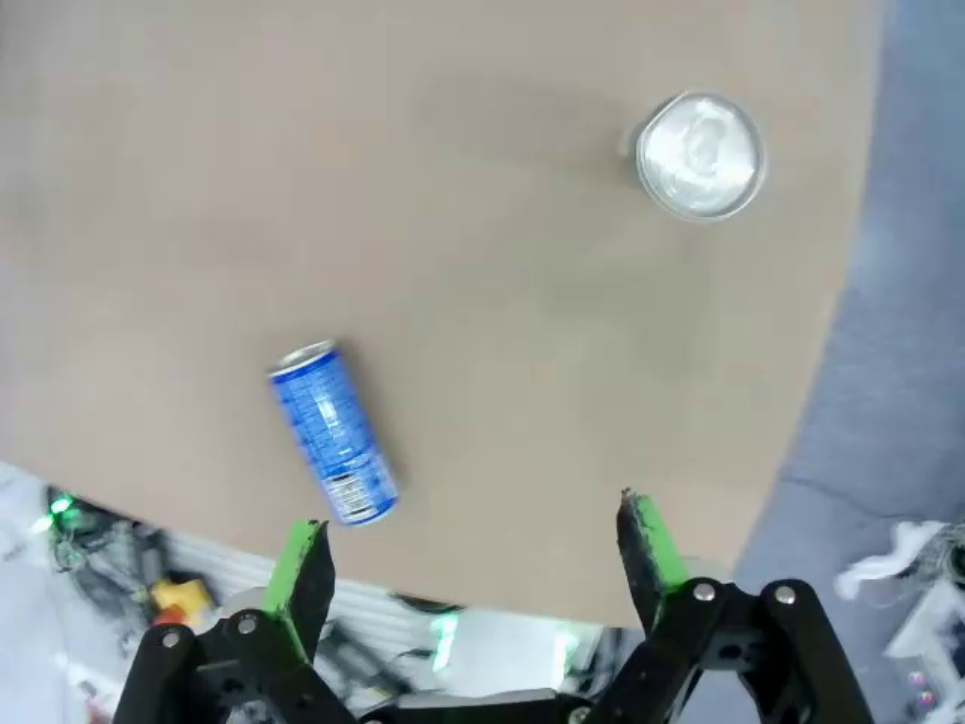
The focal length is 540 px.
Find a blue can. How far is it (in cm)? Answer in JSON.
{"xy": [309, 377], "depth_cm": 35.8}
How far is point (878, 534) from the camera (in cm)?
134.5
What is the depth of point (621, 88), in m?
0.302
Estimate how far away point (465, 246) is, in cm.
35.7
